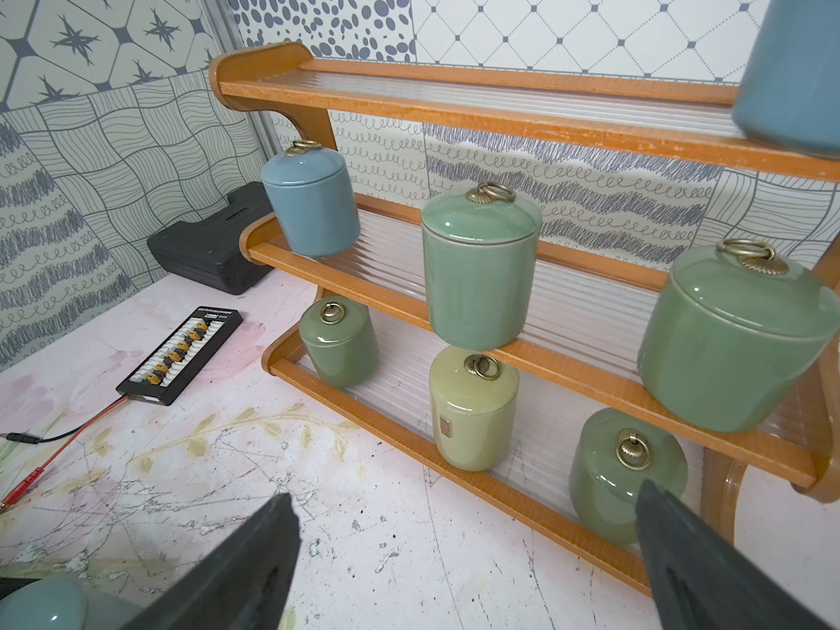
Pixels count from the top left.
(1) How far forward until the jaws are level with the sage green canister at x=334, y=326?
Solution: 10.0 inches.
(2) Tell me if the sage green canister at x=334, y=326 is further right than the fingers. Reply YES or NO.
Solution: NO.
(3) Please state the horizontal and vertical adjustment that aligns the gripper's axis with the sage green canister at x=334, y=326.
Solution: Left: 5.4 inches and down: 3.6 inches.
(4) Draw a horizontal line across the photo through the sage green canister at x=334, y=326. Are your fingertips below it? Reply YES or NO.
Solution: YES.
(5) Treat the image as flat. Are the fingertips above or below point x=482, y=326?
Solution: Below.
